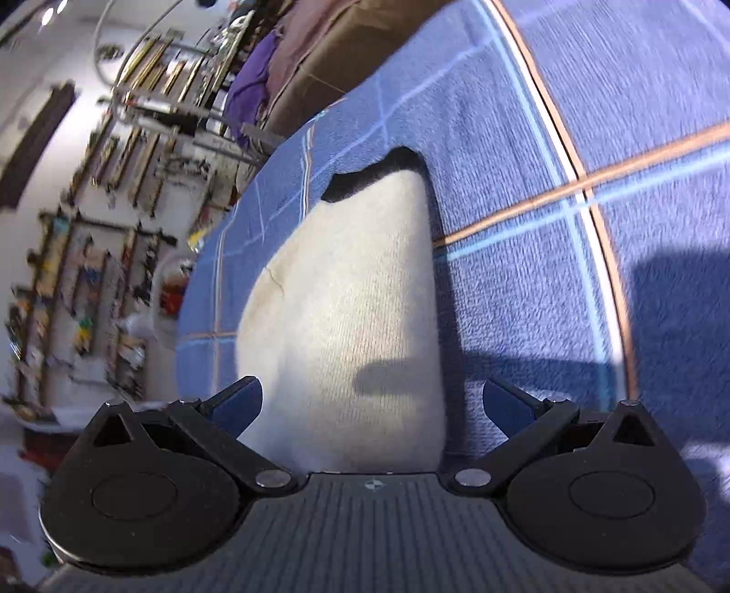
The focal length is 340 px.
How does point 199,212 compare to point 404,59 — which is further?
point 199,212

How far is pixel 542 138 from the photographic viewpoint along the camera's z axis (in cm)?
17.9

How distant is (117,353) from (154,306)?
184.6 centimetres

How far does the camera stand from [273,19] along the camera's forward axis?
2.590 m

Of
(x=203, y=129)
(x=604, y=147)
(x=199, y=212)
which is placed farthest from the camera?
(x=203, y=129)

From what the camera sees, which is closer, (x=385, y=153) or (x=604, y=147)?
(x=604, y=147)

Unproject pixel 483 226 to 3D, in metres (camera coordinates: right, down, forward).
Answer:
(0.071, -0.044, 0.210)

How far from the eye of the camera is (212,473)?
0.173 ft

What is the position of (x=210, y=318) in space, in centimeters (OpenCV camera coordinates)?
(-31.5, 4.5, 60.3)

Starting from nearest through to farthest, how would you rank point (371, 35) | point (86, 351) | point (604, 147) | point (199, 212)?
point (604, 147) < point (371, 35) < point (86, 351) < point (199, 212)

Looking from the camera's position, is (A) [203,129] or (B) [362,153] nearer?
(B) [362,153]

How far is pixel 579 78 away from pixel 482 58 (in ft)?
0.335

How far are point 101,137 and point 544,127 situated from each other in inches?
158.45

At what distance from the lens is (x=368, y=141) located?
341 millimetres

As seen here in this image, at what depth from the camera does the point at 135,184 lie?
260.3cm

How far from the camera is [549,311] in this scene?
16.5 centimetres

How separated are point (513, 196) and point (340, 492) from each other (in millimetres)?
196

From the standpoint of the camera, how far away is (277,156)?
537 mm

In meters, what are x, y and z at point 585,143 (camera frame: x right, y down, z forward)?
(0.122, -0.087, 0.154)

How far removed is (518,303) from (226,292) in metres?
0.555

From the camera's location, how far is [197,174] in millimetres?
3079

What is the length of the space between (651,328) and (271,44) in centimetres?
126.8

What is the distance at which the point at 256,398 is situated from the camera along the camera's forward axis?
120 mm
